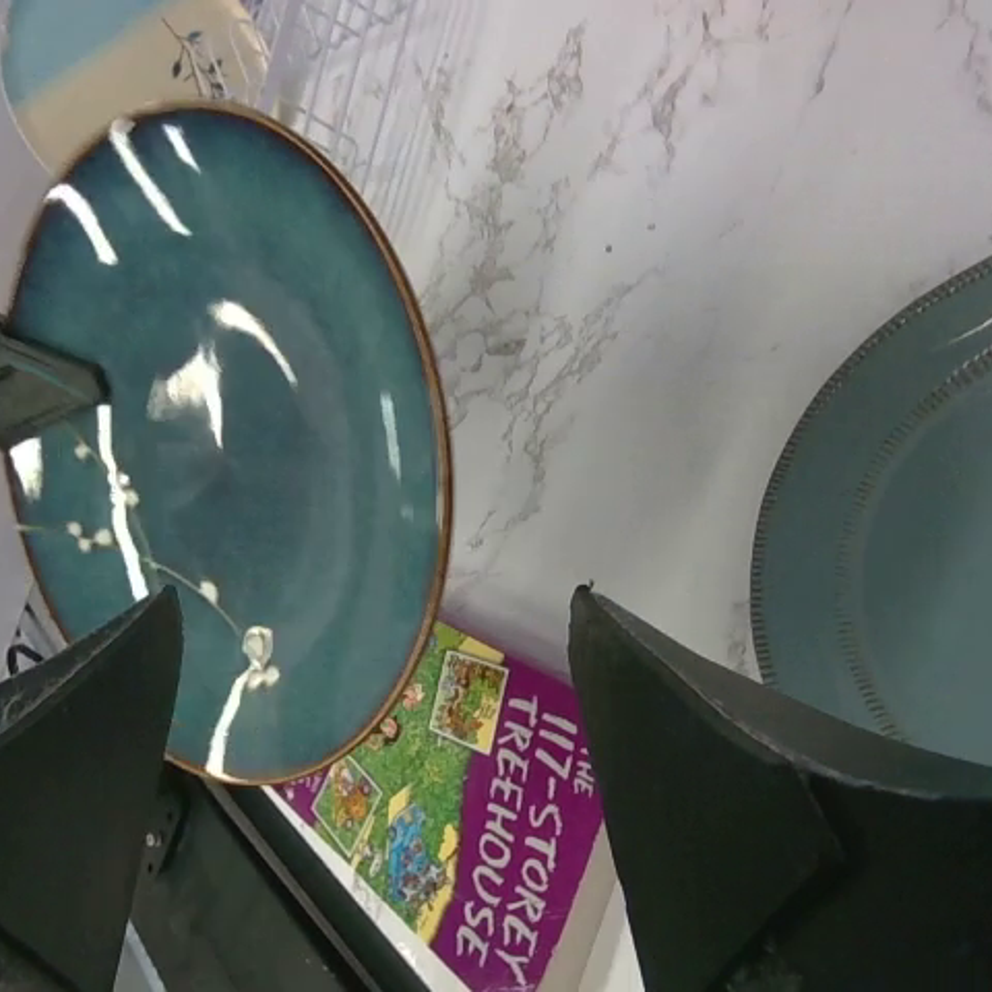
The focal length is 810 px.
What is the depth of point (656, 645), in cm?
11.4
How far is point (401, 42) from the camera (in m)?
0.567
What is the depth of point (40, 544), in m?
0.319
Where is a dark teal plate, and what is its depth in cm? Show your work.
Position in the image: (257, 470)
Opposite edges: (230, 106), (230, 780)
Apparent size = 780 − 106 = 674 px
Real size ≈ 20.1 cm
Distance = focal length × real size / apparent size = 810 × 20.1 / 674 = 24.2 cm
